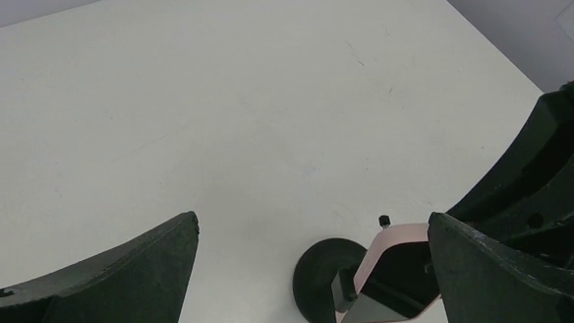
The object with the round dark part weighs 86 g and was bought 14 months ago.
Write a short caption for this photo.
Gripper view of a mostly bare surface

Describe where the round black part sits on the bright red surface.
The surface is not red but a pale, whitish colour, and the round black part is near the bottom of the photo, right of centre.

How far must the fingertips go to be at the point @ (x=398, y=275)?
12.7 centimeters

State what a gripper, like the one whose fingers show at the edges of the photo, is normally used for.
A gripper is normally used for grasping, holding and moving objects.

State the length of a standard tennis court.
78 feet (about 23.77 m)

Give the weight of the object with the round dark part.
86 g

